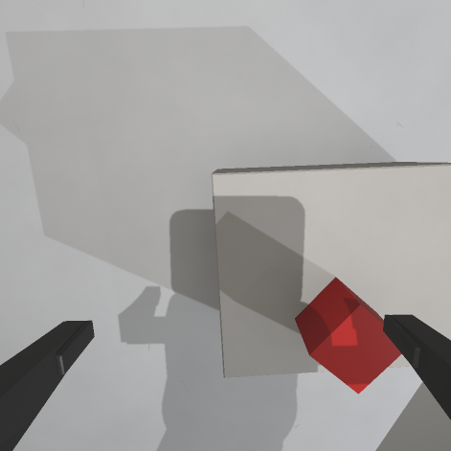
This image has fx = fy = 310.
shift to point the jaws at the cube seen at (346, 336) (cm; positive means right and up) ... (4.7, -2.6)
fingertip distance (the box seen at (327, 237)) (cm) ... 8.0
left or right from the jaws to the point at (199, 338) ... left
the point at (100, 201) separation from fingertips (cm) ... 17.1
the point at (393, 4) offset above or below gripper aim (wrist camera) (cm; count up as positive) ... 14.8
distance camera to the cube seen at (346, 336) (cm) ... 13.4
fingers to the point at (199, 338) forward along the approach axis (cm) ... 13.7
